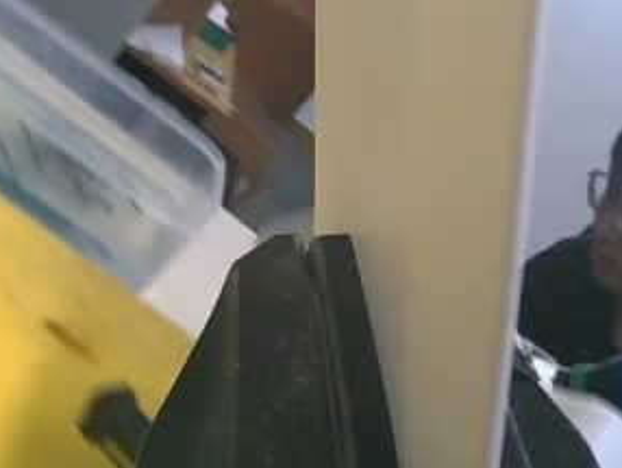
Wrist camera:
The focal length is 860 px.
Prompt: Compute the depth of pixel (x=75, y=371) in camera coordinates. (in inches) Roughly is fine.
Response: Roughly 15 in

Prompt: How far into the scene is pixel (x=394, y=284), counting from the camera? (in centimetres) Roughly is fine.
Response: Roughly 7 cm

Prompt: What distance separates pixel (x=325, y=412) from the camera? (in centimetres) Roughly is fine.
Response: Roughly 6 cm

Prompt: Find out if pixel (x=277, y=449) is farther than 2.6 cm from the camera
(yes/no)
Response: Yes

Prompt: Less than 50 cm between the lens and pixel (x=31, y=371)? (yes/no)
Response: Yes

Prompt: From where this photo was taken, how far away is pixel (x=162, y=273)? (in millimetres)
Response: Roughly 527 mm

